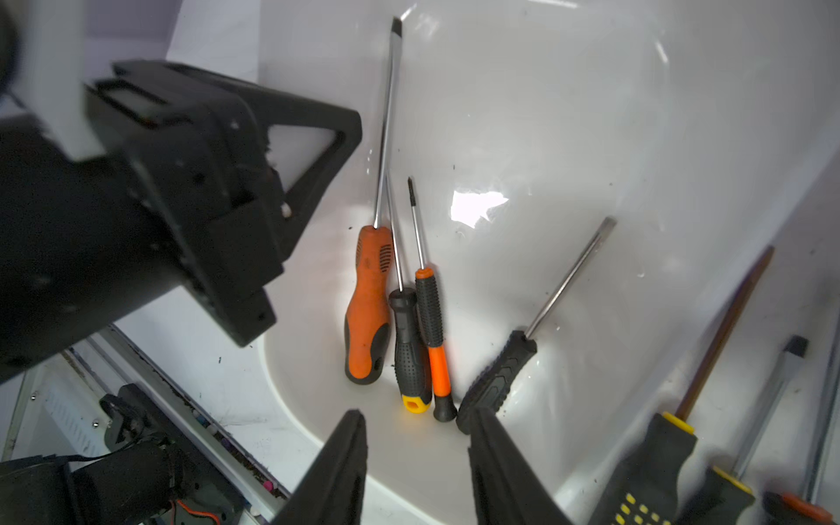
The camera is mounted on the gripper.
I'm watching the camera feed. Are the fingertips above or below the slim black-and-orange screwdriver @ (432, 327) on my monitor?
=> Below
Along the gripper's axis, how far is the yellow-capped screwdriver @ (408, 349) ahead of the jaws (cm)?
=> 8.0 cm
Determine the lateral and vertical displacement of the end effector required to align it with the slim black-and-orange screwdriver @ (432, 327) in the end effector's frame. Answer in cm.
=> Right 0.9 cm, down 3.1 cm
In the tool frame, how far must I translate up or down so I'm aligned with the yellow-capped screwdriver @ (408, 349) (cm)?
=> Down 4.4 cm
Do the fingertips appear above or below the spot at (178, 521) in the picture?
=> Above
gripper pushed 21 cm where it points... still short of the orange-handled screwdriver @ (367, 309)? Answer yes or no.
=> No
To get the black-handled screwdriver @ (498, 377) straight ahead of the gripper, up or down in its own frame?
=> Down
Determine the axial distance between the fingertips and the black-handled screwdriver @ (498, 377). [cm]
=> 6.5 cm
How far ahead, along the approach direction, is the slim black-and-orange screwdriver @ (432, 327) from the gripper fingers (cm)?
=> 8.5 cm
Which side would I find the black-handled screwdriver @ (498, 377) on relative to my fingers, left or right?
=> Right
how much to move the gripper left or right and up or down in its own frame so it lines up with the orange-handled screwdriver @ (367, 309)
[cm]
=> Left 3.1 cm, down 2.2 cm
